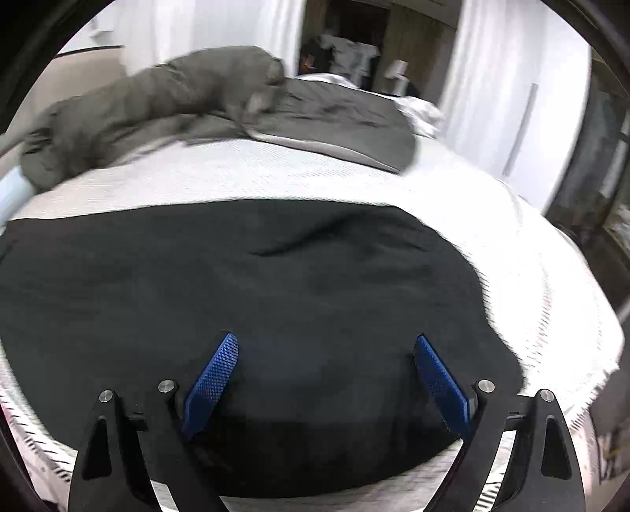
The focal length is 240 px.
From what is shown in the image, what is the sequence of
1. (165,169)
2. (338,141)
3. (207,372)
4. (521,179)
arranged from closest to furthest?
(207,372) < (165,169) < (338,141) < (521,179)

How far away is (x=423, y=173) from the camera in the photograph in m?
0.529

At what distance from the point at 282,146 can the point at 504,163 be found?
2.530 m

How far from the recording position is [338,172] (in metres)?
0.451

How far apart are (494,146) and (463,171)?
2012mm

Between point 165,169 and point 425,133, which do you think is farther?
point 425,133

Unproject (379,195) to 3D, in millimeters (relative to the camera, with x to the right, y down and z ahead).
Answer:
(93, -125, 392)

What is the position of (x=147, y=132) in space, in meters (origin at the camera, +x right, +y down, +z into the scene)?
(-0.534, -0.412, 0.497)

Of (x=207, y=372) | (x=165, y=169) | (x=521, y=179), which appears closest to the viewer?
(x=207, y=372)

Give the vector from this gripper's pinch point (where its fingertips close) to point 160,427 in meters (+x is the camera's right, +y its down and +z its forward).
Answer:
(-0.047, 0.008, -0.083)

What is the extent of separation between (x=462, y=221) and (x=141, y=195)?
1.825 feet

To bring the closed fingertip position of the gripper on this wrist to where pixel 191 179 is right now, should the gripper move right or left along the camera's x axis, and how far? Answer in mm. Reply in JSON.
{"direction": "left", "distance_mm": 235}

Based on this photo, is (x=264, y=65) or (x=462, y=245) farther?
(x=264, y=65)

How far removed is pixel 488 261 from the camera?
0.288 metres

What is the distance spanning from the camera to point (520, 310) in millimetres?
220

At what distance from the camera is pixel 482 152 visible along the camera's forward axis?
1.879m

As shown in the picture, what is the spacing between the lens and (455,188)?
1.628ft

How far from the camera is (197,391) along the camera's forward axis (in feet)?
0.222

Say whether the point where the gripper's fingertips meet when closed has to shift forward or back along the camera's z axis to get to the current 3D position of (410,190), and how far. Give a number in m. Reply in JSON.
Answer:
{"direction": "forward", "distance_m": 0.306}

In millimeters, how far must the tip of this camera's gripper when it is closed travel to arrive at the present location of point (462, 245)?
277

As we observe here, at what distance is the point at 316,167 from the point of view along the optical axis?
1.492 ft

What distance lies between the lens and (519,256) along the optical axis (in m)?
0.315

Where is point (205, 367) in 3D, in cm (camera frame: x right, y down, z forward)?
(-4.6, 3.8, 8.1)

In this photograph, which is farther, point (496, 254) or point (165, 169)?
point (165, 169)

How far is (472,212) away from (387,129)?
1.561 ft

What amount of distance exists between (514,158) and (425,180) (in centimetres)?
232.4

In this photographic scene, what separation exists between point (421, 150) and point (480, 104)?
189.0cm
